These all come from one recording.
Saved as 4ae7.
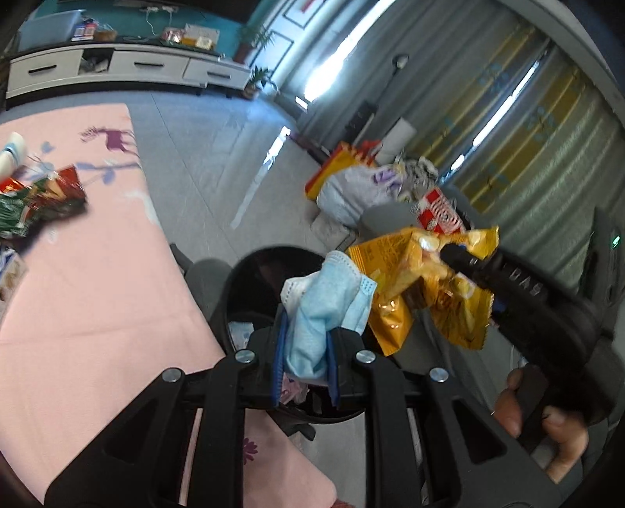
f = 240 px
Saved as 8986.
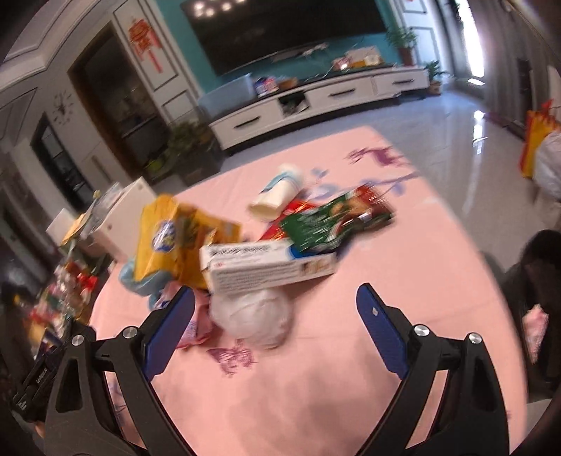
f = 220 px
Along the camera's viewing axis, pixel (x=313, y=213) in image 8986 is 9.7 inches out.
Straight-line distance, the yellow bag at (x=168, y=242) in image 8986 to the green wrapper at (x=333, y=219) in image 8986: 6.8 inches.
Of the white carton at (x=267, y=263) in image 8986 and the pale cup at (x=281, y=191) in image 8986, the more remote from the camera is the pale cup.
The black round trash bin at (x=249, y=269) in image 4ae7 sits 10.5 inches from the camera.
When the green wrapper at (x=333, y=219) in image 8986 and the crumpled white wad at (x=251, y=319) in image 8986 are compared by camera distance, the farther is the green wrapper.
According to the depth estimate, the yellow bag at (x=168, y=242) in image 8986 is 7.3 inches from the camera.
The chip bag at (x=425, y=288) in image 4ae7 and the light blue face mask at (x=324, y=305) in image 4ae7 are 3.5 inches apart.
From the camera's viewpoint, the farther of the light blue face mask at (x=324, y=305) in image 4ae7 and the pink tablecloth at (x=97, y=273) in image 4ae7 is the pink tablecloth.
